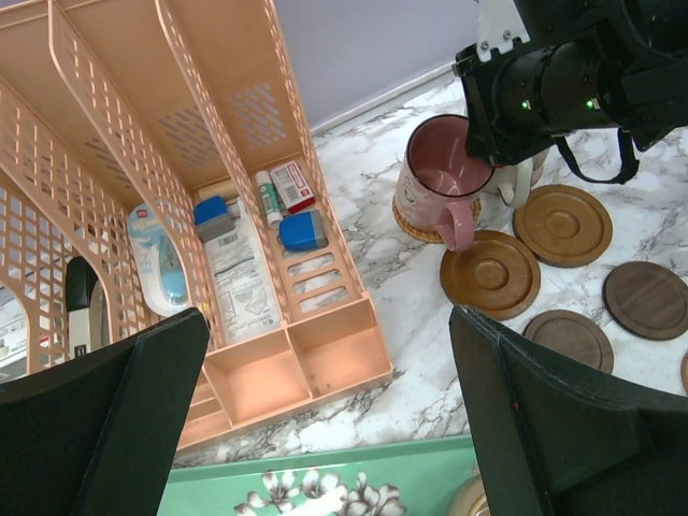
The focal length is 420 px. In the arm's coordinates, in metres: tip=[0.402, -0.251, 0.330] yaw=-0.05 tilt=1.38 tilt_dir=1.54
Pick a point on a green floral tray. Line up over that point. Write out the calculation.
Green floral tray: pixel (412, 478)
Spot straight below the gripper: (367, 430)
Offset right in the image ≈ 0.041 m
Offset up in the image ≈ -0.044 m
Image right, in the arm's axes = (cos(yaw), sin(yaw)) = (cos(-0.05), sin(-0.05)) = (0.999, -0.050)
Image up, in the arm's axes = (-sin(yaw), cos(yaw)) = (0.050, 0.999)
Move = offset right × image right + offset up × image up = 0.041 × (0.999, -0.050) + (-0.044) × (0.050, 0.999) = (0.039, -0.046) m
Target = tip + move = (0.402, -0.251) + (0.039, -0.046) = (0.441, -0.297) m
Length of the move = √(0.039² + (-0.046)²) = 0.060 m
Already lined up (within 0.02 m)? 0.060 ≥ 0.02, so no
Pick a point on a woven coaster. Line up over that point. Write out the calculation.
Woven coaster: pixel (412, 233)
Spot straight below the gripper: (367, 430)
Offset right in the image ≈ 0.061 m
Offset up in the image ≈ 0.221 m
Image right, in the arm's axes = (cos(yaw), sin(yaw)) = (cos(-0.05), sin(-0.05)) = (0.999, -0.050)
Image up, in the arm's axes = (-sin(yaw), cos(yaw)) = (0.050, 0.999)
Move = offset right × image right + offset up × image up = 0.061 × (0.999, -0.050) + 0.221 × (0.050, 0.999) = (0.072, 0.218) m
Target = tip + move = (0.402, -0.251) + (0.072, 0.218) = (0.474, -0.033) m
Length of the move = √(0.072² + 0.218²) = 0.230 m
Already lined up (within 0.02 m)? 0.230 ≥ 0.02, so no
